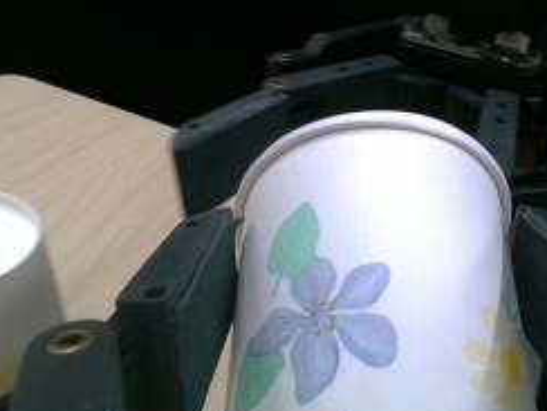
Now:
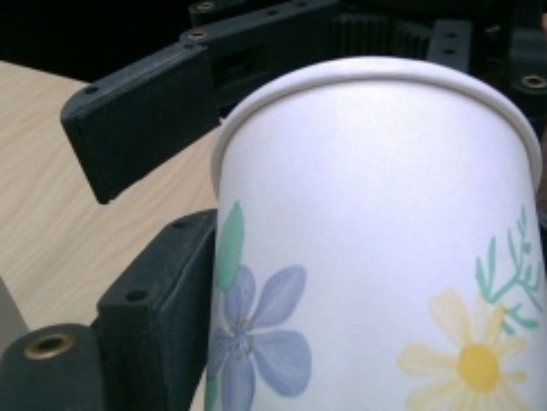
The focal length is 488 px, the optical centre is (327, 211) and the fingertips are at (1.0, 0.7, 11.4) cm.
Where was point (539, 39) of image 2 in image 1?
out of view
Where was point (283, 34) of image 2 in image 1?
[351, 89]
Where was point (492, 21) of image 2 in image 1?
[535, 93]
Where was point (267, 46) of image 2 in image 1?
[336, 97]
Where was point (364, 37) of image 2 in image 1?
[420, 97]
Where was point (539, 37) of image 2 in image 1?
out of view
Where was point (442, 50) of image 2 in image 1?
[494, 118]
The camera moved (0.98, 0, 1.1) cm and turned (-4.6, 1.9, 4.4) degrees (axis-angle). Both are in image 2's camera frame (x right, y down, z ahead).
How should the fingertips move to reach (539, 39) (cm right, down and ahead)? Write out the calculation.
In image 1: out of view, so can't triangulate
Depth ≈ 12.9 cm
Right of the camera = (x − centre x) × depth / focal length = (539 − 327) × 12.9 / 488 = 5.6 cm
Down from the camera = (y − centre y) × depth / focal length = (39 − 211) × 12.9 / 488 = -4.5 cm
From the fingertips = (right, down, depth) − fingertips = (5.6, -4.5, 12.9) − (1.0, 0.7, 11.4) = (4.6, -5.2, 1.5) cm
If I closed now, would that point be between the fingertips? no
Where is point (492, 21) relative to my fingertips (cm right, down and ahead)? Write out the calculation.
In image 1: (535, 93)
Lens distortion: small
With the camera's turn undone = (535, 93) rotated by (4.6, -1.9, -4.4) degrees = (510, 37)
Disparity in x = 510 − 492 = 18 px
Pixels from centre = 510 − 327 = 183 px
Depth = (focal length × move right − pixels from centre × move ahead) / disparity = (488 × 0.98 − 183 × 1.1) / 18 = (478.24 − 201.3) / 18 = 276.94 / 18 = 15.4 cm
Right of the camera = (x − centre x) × depth / focal length = (492 − 327) × 15.4 / 488 = 5.2 cm
Down from the camera = (y − centre y) × depth / focal length = (21 − 211) × 15.4 / 488 = -6.0 cm
From the fingertips = (right, down, depth) − fingertips = (5.2, -6.0, 15.4) − (1.0, 0.7, 11.4) = (4.2, -6.7, 4.0) cm
If I closed now, would that point be between the fingertips? no
